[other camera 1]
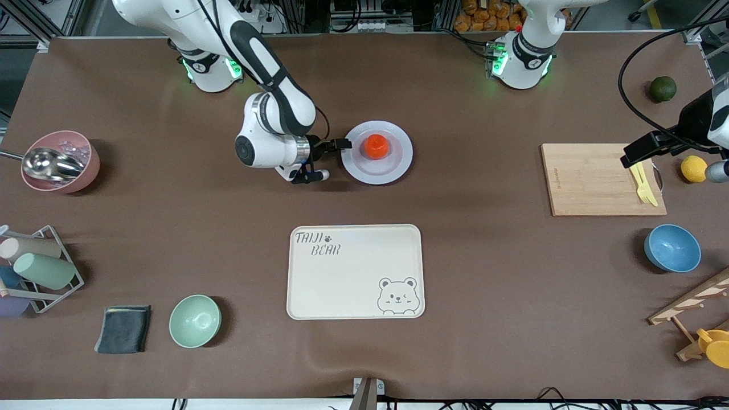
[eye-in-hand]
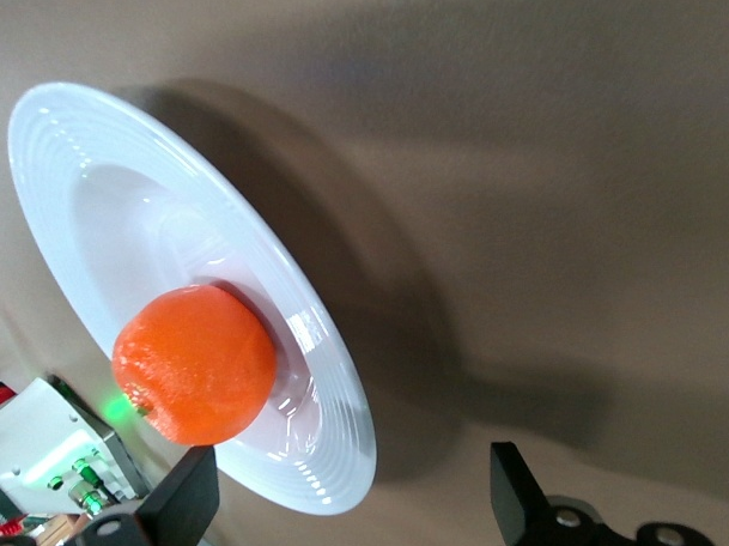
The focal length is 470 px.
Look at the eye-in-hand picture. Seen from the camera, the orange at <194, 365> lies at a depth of 0.19 metres.
